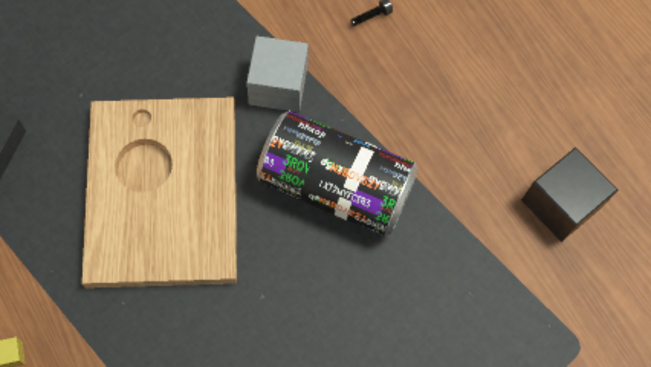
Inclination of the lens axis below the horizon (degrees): 70
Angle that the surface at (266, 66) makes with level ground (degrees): 0
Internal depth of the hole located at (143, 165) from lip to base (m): 0.014
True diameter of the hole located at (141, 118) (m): 0.017
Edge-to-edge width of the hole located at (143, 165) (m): 0.049
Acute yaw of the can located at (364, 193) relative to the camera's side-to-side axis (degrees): 24
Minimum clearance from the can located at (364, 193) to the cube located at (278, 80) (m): 0.018
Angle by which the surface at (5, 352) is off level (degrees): 0
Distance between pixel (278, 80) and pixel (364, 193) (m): 0.129
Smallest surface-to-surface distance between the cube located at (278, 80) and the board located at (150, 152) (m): 0.013
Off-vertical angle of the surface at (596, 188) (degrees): 90
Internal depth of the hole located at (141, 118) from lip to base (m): 0.007
